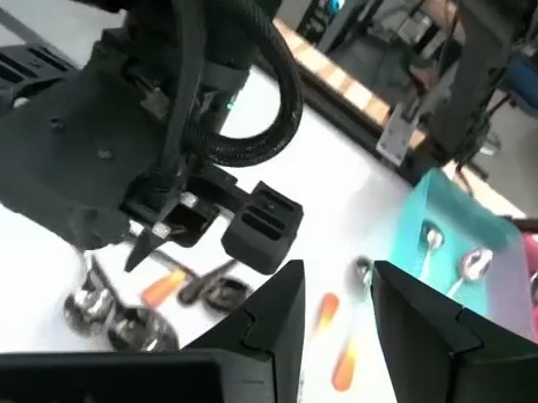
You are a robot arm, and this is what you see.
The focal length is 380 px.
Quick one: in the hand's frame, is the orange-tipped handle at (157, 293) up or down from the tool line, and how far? down: 4.8 in
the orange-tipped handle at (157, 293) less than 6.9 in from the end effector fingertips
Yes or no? no
